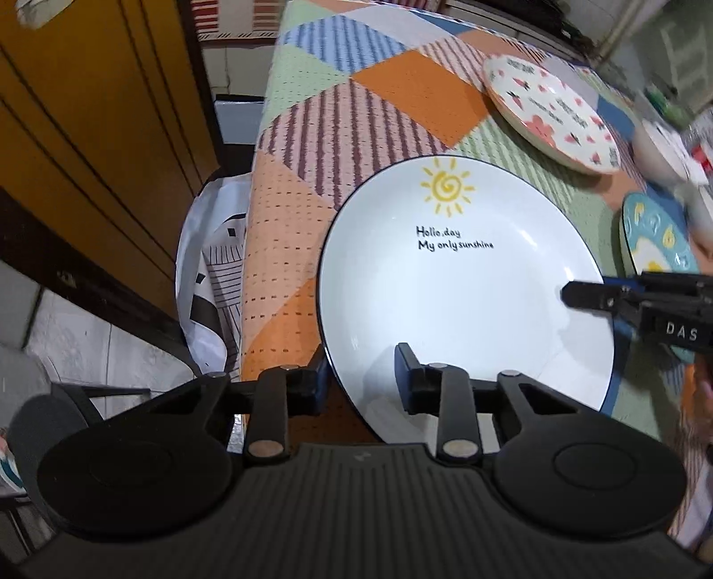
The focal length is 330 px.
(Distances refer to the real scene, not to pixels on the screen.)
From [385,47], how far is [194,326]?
0.438m

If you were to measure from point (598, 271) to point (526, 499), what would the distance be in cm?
20.5

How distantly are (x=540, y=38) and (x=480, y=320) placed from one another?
1490mm

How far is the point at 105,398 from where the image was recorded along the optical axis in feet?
2.400

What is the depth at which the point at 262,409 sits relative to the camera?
7.6 centimetres

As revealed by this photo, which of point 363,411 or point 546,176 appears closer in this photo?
point 363,411

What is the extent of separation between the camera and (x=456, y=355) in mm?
175

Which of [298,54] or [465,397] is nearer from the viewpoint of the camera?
[465,397]

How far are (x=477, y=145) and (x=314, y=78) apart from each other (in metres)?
0.162

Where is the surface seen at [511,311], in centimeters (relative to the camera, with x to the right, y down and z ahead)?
(9.4, 2.2, 19.1)

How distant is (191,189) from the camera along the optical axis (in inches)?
18.52

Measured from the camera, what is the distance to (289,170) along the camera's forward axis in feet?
0.716

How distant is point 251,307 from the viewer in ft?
0.590

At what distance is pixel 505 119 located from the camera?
27.9cm

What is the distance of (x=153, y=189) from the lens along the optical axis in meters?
0.354

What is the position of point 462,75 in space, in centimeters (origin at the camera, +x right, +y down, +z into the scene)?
(12.0, -23.4, 32.6)

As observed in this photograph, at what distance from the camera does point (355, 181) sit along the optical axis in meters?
0.225

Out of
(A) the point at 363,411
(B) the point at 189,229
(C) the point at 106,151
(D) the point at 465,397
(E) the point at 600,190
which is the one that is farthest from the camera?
(B) the point at 189,229

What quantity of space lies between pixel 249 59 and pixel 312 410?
1.372 metres

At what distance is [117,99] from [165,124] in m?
0.107

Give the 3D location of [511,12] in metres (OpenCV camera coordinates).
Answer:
(0.621, -1.083, 0.936)

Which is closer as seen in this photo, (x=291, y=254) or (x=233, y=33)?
(x=291, y=254)

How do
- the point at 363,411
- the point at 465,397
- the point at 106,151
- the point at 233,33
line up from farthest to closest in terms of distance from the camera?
the point at 233,33 → the point at 106,151 → the point at 363,411 → the point at 465,397
